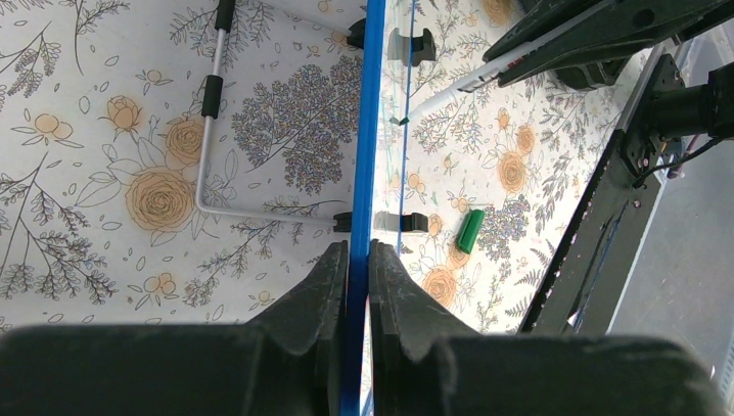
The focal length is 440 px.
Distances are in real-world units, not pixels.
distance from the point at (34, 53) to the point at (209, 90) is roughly 92 millimetres
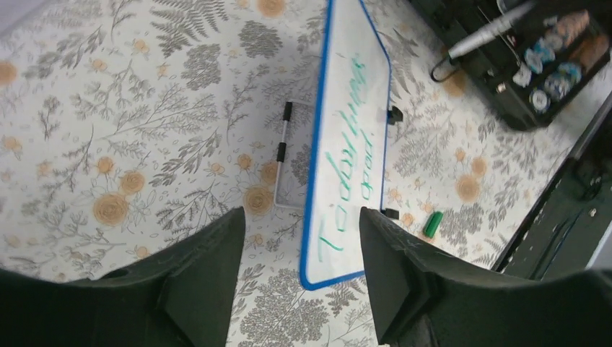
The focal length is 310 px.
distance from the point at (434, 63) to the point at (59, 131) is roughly 543 millimetres
